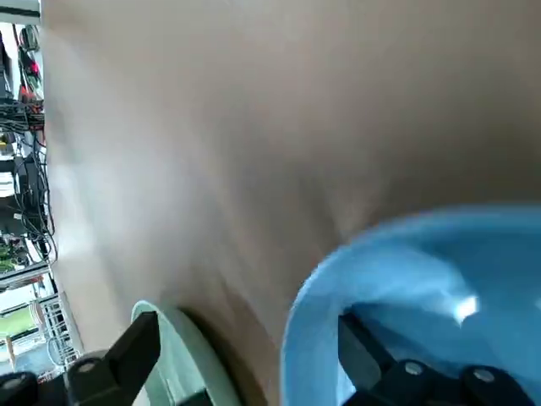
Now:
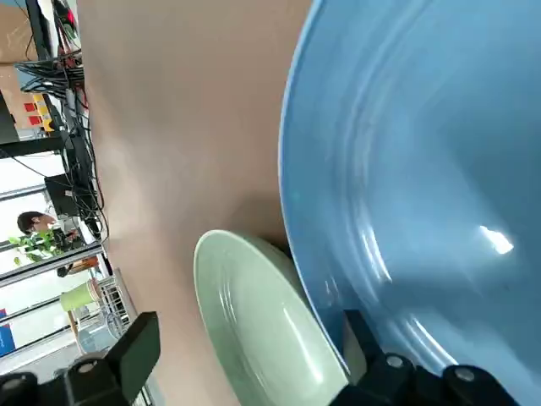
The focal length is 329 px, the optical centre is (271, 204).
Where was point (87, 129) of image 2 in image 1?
[43, 164]
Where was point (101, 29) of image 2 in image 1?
[64, 102]
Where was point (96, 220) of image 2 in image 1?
[45, 241]
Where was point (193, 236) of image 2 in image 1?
[133, 292]
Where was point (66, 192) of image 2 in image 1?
[15, 215]
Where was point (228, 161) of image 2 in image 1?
[158, 253]
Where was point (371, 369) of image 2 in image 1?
on the gripper
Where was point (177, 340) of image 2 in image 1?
hidden
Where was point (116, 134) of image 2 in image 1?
[71, 184]
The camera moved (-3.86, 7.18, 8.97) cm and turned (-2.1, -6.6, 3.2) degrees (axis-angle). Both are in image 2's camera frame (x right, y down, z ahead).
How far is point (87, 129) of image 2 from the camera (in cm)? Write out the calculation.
Same point in image 1: (43, 164)
Lens distortion: small
Corrected for the turn = (43, 164) rotated by (2.1, 6.6, -3.2) degrees = (92, 166)
Disparity in y = 166 - 129 = 37 px
Pixels from centre = 166 - 204 = -38 px
Depth = (focal length · move down - pixels from centre · move ahead) / disparity = (329 · 7.18 - (-38) · 8.97) / 37 = (2362.22 - (-340.86)) / 37 = 2703.08 / 37 = 73.1 cm
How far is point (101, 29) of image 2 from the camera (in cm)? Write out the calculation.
Same point in image 1: (64, 102)
Lens distortion: small
Corrected for the turn = (64, 102) rotated by (2.1, 6.6, -3.2) degrees = (106, 106)
Disparity in y = 106 - 29 = 77 px
Pixels from centre = 106 - 204 = -98 px
Depth = (focal length · move down - pixels from centre · move ahead) / disparity = (329 · 7.18 - (-98) · 8.97) / 77 = (2362.22 - (-879.06)) / 77 = 3241.28 / 77 = 42.1 cm
